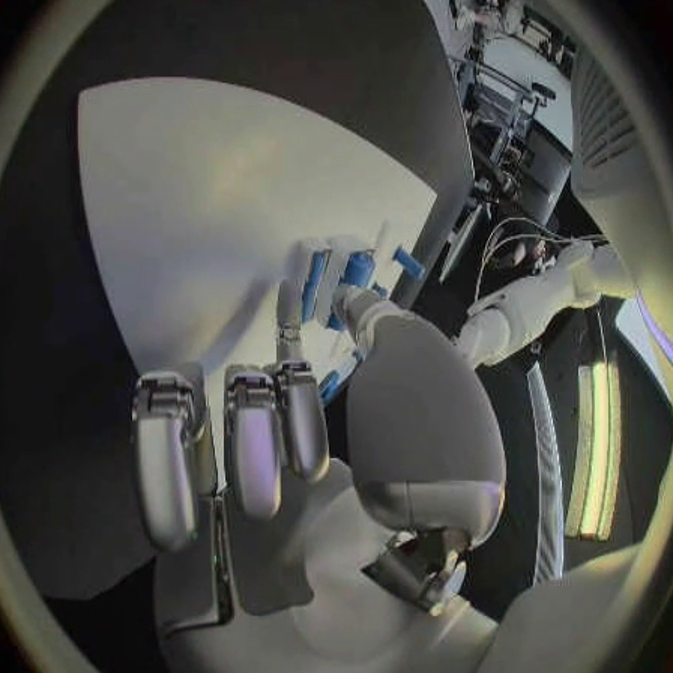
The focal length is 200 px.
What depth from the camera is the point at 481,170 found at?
47.4 cm

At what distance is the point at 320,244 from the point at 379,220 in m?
0.09

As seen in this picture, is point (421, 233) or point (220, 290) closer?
point (220, 290)

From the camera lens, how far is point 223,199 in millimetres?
75

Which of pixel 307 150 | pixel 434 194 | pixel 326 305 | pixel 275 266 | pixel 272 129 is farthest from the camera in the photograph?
pixel 434 194

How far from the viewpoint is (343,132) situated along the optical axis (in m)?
0.10

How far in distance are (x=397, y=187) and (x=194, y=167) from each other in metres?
0.19

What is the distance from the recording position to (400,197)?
0.20 m

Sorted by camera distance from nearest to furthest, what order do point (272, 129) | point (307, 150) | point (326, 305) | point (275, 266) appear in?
point (272, 129) → point (307, 150) → point (275, 266) → point (326, 305)

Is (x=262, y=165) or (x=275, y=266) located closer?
(x=262, y=165)

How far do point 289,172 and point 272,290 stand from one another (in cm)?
6.4

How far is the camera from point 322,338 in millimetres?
249

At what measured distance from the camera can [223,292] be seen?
10.3 cm

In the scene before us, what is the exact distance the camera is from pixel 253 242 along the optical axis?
10.2 centimetres

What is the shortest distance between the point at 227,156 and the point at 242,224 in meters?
0.03

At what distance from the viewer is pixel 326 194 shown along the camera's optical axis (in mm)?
123

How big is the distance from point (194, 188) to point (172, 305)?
0.155 ft

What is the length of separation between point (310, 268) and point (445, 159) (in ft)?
0.91

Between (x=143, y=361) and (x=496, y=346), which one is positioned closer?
(x=143, y=361)

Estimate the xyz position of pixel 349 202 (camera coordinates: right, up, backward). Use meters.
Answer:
(0.010, 0.083, -0.144)

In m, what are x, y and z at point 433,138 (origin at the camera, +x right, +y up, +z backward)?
(0.116, 0.187, -0.183)

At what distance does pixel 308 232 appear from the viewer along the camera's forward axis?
0.13m

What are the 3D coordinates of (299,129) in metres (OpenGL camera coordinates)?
(-0.017, 0.084, -0.082)
